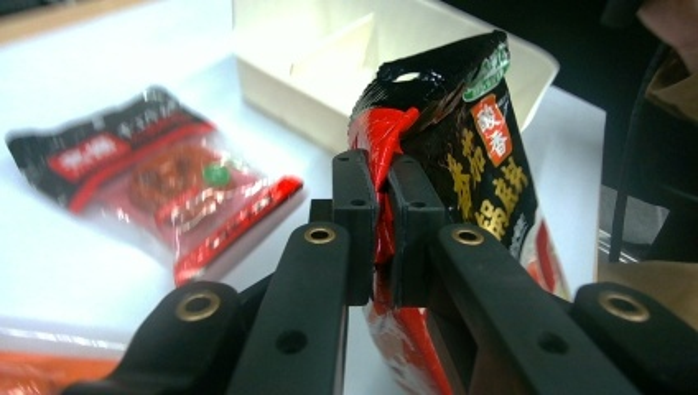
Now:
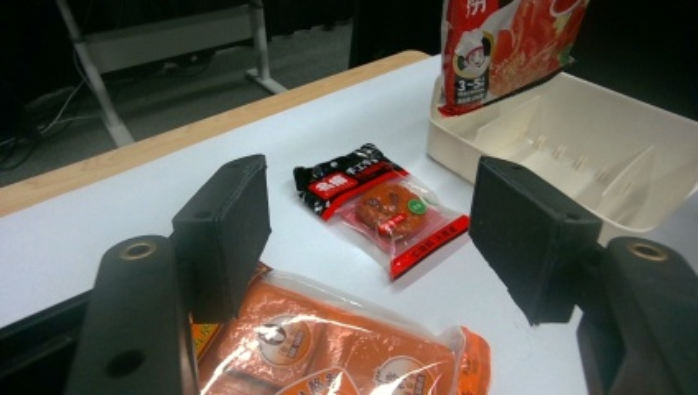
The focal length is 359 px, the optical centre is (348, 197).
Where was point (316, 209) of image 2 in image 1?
[60, 199]
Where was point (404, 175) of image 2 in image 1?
[204, 129]
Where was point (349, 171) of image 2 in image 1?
[122, 131]
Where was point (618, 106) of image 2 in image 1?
[452, 26]
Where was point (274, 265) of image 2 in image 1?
out of view
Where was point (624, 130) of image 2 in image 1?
hidden
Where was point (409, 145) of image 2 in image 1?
[218, 86]
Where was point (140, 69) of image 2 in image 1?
out of view
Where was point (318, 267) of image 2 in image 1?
[59, 292]
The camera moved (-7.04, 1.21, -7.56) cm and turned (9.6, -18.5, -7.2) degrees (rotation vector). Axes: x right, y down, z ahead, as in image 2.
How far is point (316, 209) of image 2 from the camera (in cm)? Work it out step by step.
Same point in image 1: (60, 199)
Lens distortion: small
With the camera's turn undone = (60, 199) rotated by (-9.6, 18.5, 7.2) degrees = (213, 231)
Disparity in x = 213 - 316 = -103 px
Pixels from centre = 213 - 348 = -135 px
Depth = (focal length * move right - pixels from centre * move ahead) / disparity = (359 * (-7.04) - (-135) * (-7.56)) / (-103) = (-2527.36 - 1020.6) / (-103) = -3547.96 / (-103) = 34.4 cm
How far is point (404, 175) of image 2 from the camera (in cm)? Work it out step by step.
Same point in image 1: (204, 129)
Lens distortion: small
With the camera's turn undone = (204, 129) rotated by (-9.6, 18.5, 7.2) degrees = (333, 184)
Disparity in x = 333 - 404 = -71 px
Pixels from centre = 333 - 348 = -15 px
Depth = (focal length * move right - pixels from centre * move ahead) / disparity = (359 * (-7.04) - (-15) * (-7.56)) / (-71) = (-2527.36 - 113.4) / (-71) = -2640.76 / (-71) = 37.2 cm
